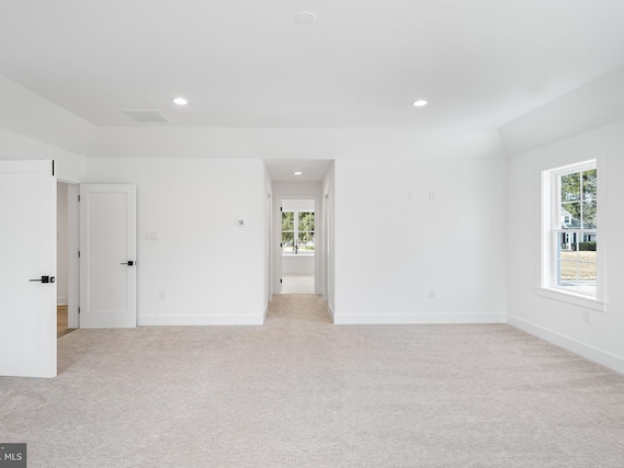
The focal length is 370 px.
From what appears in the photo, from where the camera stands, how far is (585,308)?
415 centimetres

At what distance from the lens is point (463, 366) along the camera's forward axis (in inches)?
149

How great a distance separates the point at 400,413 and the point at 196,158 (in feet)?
14.0

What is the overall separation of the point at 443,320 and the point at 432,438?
334cm

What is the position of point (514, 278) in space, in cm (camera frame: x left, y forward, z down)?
(-294, 543, 65)

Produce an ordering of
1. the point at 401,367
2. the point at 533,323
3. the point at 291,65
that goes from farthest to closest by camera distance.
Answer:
the point at 533,323
the point at 401,367
the point at 291,65

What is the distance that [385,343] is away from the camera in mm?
4539

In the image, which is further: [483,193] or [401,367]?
[483,193]

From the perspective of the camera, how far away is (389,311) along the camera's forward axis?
5524mm

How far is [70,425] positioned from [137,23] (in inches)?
110

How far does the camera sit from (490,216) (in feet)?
18.4

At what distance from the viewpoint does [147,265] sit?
17.5 feet

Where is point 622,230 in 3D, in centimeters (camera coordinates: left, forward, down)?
(-304, 370, -3)

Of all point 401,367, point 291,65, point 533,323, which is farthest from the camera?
point 533,323

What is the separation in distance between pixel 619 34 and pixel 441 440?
3.02 meters

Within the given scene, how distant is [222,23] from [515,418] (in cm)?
344

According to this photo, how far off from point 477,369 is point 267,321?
3008mm

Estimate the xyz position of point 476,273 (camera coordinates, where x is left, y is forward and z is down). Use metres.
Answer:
(-2.47, 5.60, 0.59)

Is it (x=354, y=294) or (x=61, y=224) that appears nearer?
(x=354, y=294)

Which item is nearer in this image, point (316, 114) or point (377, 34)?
point (377, 34)

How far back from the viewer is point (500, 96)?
12.7 ft

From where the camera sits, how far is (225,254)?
5430 mm

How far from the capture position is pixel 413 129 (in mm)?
4991
